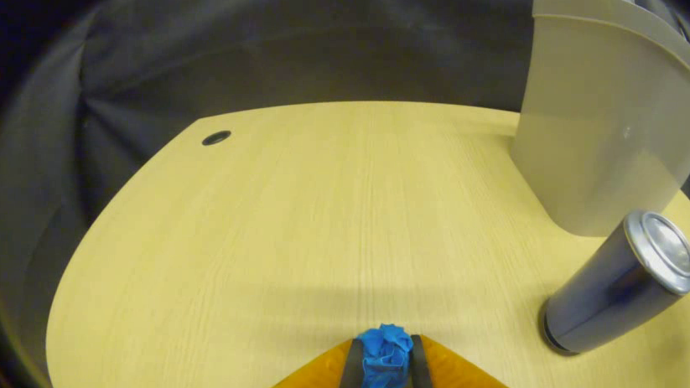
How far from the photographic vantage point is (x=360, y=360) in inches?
4.06

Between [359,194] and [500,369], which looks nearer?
[500,369]

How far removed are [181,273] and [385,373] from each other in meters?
0.199

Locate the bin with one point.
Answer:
(605, 137)

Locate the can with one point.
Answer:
[618,281]

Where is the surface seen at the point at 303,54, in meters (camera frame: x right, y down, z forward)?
(-0.095, -0.325, 0.480)

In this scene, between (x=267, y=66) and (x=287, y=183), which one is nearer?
(x=287, y=183)

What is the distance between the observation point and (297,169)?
0.329m

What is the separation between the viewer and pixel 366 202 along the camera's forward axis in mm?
262

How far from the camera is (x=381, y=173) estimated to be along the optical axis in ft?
1.000

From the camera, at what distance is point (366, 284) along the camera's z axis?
0.597 ft

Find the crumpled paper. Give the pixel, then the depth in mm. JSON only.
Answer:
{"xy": [384, 368], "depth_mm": 103}

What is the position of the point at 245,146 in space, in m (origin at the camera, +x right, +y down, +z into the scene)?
(-0.163, -0.091, 0.413)

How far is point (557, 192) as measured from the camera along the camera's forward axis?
206mm

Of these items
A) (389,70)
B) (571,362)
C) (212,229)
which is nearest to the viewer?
(571,362)

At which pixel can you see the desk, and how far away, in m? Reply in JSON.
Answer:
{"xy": [282, 230], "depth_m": 0.239}

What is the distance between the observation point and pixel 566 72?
0.537 feet

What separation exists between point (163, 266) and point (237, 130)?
1.134ft

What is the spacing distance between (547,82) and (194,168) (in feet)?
1.572

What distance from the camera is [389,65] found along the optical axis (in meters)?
0.478

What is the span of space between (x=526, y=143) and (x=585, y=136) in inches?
4.65
